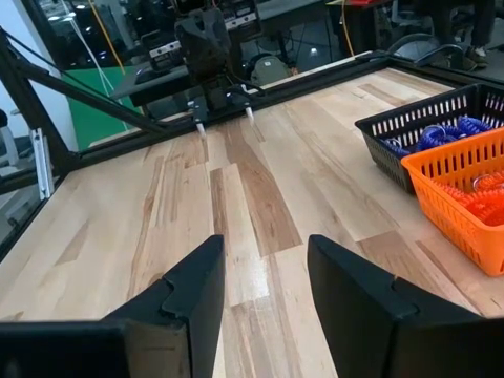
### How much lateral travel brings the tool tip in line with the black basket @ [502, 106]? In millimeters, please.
right by 273 millimeters

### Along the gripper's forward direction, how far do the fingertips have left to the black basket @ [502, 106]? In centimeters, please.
28 centimeters

